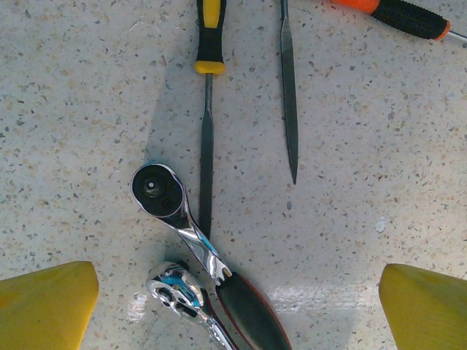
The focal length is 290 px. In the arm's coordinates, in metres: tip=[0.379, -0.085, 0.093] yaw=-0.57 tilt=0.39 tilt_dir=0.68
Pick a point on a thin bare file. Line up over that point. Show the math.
Thin bare file: at (289, 109)
Spot straight below the gripper: (220, 217)
Offset right in the picture ≈ 0.041 m
Offset up in the picture ≈ 0.066 m
Picture right, in the arm's axes = (cos(yaw), sin(yaw)) = (cos(-0.57), sin(-0.57)) = (0.842, -0.540)
Picture up, in the arm's axes = (-sin(yaw), cos(yaw)) = (0.540, 0.842)
Move = offset right × picture right + offset up × picture up = 0.041 × (0.842, -0.540) + 0.066 × (0.540, 0.842) = (0.070, 0.033) m
Target = tip + move = (0.379, -0.085) + (0.070, 0.033) = (0.449, -0.052) m
Distance to move = √(0.070² + 0.033²) = 0.077 m
Already lined up (within 0.02 m)? 0.077 ≥ 0.02, so no
